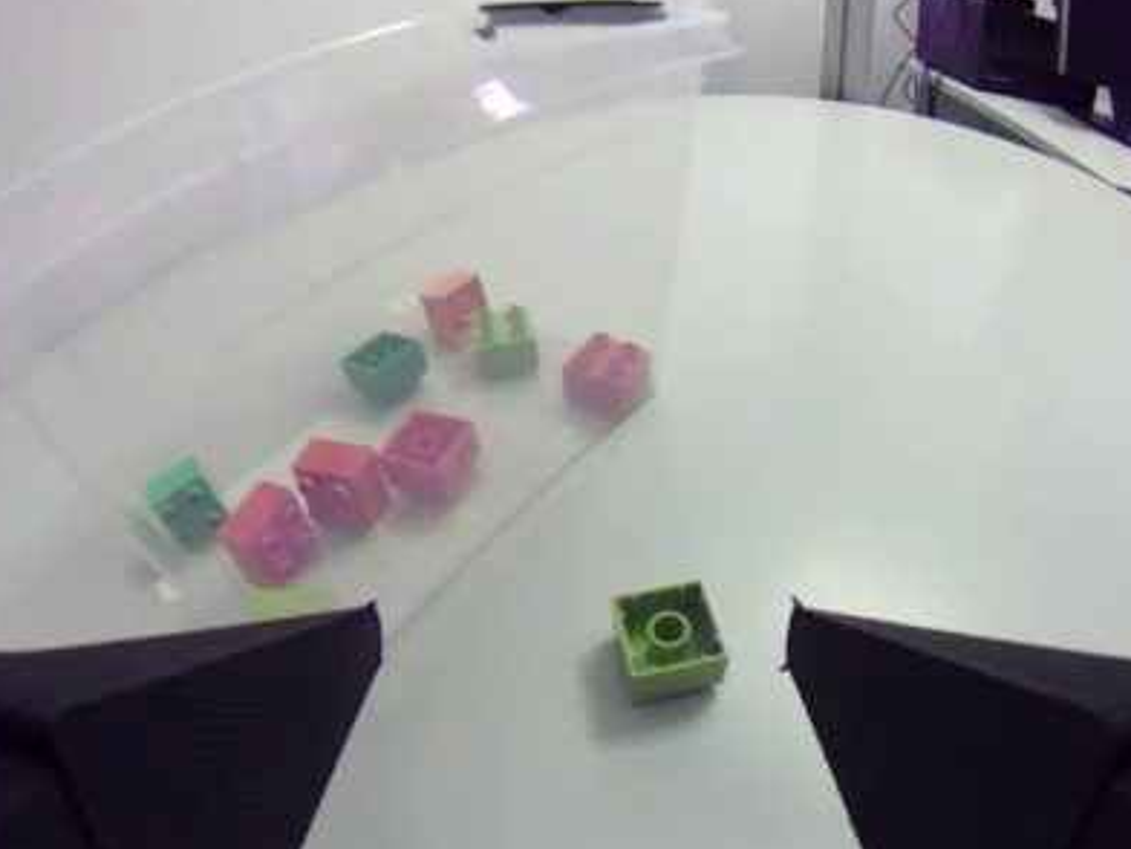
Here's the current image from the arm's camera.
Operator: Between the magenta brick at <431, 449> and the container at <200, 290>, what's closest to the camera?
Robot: container
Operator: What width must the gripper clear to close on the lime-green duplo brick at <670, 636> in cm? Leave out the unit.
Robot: 3.3
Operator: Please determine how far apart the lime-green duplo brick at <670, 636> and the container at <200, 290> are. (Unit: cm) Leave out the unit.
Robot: 17.3
